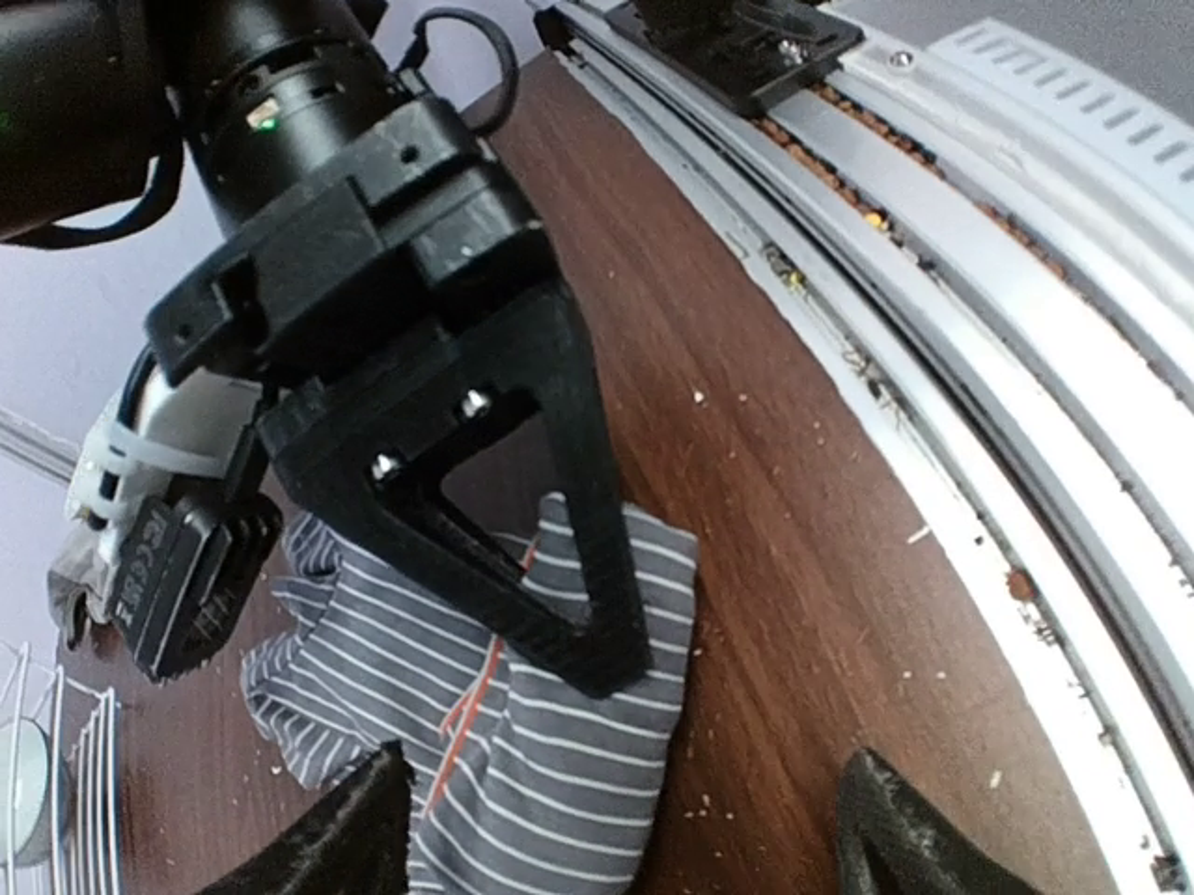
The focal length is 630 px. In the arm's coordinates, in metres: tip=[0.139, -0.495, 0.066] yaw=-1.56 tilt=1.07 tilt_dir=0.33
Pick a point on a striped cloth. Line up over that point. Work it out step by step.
Striped cloth: pixel (536, 774)
Going straight down, the gripper lands at: (727, 790)
Gap right in the image ≈ -0.031 m
Gap up in the image ≈ 0.003 m
Image right, in the arm's axes = (cos(yaw), sin(yaw)) = (cos(-1.56), sin(-1.56)) = (0.011, -1.000)
Image up, in the arm's axes = (-sin(yaw), cos(yaw)) = (1.000, 0.011)
Move = gap right · image right + gap up · image up = -0.031 · (0.011, -1.000) + 0.003 · (1.000, 0.011) = (0.003, 0.031) m
Goal = tip + move = (0.139, -0.495) + (0.003, 0.031) = (0.142, -0.464) m
Length of the move = √(0.003² + 0.031²) = 0.031 m
Already lined up (within 0.02 m)? 0.031 ≥ 0.02, so no
